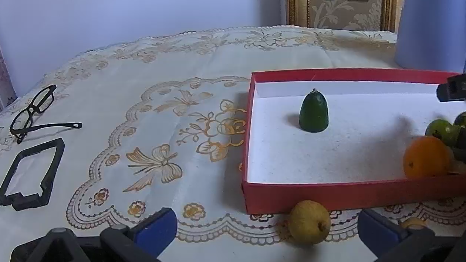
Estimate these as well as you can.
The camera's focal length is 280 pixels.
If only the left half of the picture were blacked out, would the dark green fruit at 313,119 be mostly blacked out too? No
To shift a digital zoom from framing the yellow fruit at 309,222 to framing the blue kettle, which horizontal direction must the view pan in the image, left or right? Right
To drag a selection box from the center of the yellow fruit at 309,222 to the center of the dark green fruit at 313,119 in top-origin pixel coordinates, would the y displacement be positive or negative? Negative
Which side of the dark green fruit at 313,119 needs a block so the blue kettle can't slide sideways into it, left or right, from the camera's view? Right
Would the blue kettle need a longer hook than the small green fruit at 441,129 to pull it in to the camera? Yes
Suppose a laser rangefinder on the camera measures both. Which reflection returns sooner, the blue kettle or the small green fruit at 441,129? The small green fruit
